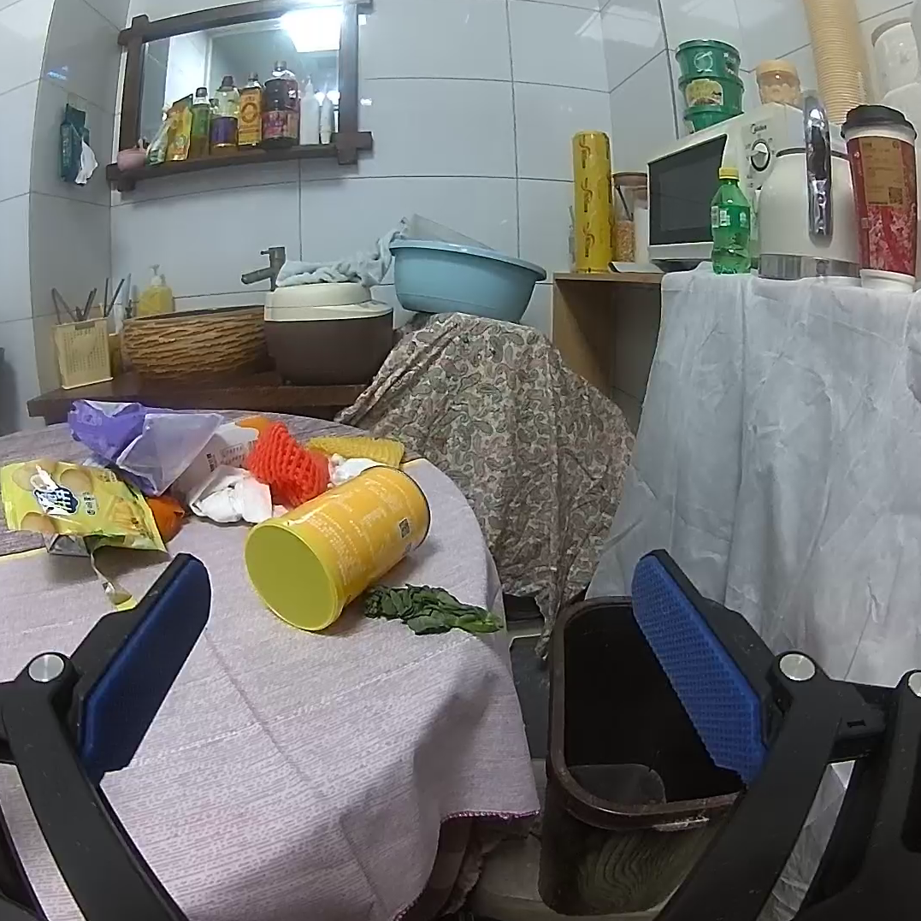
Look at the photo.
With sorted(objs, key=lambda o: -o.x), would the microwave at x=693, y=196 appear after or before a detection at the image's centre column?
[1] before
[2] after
1
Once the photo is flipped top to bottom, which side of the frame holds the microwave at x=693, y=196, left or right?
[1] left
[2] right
2
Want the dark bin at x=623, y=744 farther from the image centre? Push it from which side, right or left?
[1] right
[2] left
2
